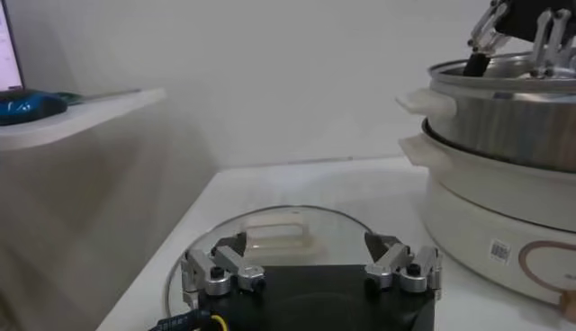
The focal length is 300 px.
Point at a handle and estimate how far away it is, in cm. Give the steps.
Position in the image: (425, 102)
Opposite edges: (396, 100), (455, 104)
Apparent size = sqrt((455 - 396)**2 + (104 - 100)**2) = 59 px
Real size ~ 6.5 cm
Depth = focal length * real size / apparent size = 300 * 6.5 / 59 = 33.1 cm
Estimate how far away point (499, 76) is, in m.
0.417
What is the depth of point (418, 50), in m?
0.598
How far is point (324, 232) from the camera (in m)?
0.436
